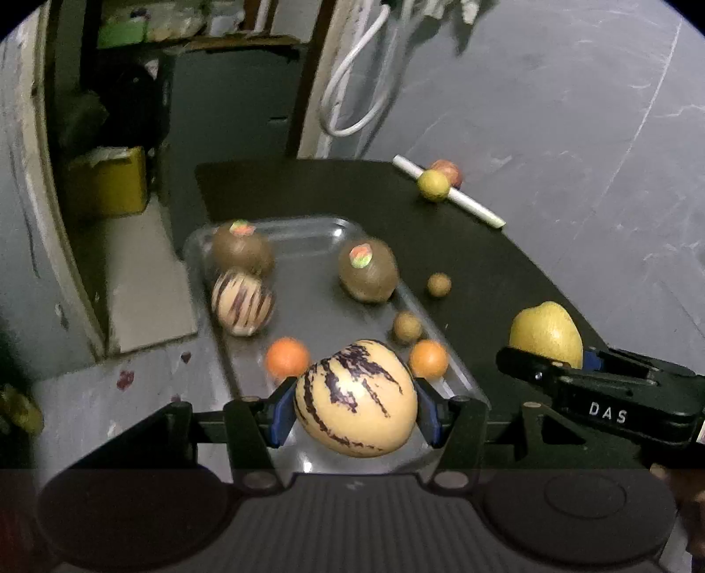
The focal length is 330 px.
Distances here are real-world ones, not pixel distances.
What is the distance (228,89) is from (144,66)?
30.42 inches

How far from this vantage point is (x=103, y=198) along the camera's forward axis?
3.906 ft

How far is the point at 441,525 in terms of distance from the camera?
45 millimetres

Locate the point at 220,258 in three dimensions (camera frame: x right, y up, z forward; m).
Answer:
(-0.120, 0.041, 0.266)

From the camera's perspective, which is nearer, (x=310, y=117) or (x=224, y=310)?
(x=224, y=310)

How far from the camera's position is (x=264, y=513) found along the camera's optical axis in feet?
0.155

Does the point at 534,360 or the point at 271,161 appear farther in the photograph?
the point at 271,161

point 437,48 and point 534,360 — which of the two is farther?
point 437,48

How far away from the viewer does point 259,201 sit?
0.405 meters

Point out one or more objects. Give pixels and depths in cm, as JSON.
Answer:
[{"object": "shiny metal tray", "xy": [282, 229], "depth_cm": 36.1}]

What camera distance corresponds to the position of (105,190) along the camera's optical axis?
1.166 meters

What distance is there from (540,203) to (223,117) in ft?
3.274

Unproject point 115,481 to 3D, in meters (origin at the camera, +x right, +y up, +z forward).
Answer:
(-0.050, -0.037, 0.046)

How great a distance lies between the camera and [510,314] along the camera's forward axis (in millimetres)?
389

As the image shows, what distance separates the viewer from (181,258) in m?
1.249

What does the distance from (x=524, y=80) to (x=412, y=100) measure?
0.294 meters

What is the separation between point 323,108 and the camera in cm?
59.5

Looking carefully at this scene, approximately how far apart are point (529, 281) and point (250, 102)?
1027 millimetres
